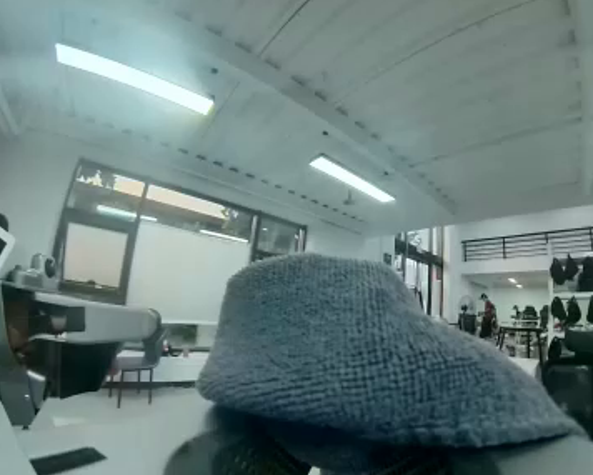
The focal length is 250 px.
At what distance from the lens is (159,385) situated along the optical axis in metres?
2.753

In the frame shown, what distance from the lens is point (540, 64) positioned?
1.097m

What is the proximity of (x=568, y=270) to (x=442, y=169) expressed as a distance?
188.7 centimetres

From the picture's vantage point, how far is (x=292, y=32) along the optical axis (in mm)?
1496

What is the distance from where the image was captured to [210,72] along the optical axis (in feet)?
6.361

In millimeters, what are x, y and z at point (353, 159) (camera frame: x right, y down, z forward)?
(671, -953, 2942)

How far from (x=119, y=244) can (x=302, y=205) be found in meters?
2.840

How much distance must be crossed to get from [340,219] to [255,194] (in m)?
1.758

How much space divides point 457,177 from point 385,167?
42.37 inches

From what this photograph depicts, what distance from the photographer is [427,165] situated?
2.745m

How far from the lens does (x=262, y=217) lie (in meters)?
4.336

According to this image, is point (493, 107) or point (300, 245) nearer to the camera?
point (493, 107)

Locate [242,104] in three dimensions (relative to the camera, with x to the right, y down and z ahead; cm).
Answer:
(-53.8, -126.0, 230.3)

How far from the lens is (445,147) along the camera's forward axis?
233.9cm

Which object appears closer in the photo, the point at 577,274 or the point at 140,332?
the point at 140,332

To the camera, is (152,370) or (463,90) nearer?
(463,90)

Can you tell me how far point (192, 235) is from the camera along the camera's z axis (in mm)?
3788

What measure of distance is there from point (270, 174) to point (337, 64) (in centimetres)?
212.1

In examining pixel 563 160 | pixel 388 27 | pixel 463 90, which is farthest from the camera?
pixel 563 160

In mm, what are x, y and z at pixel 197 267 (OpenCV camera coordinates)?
(-1503, 436, 3782)

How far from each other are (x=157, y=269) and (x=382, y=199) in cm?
320.1

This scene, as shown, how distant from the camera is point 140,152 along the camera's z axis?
3.178 m

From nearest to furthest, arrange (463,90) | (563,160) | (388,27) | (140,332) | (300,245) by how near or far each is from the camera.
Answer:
(140,332), (388,27), (463,90), (563,160), (300,245)
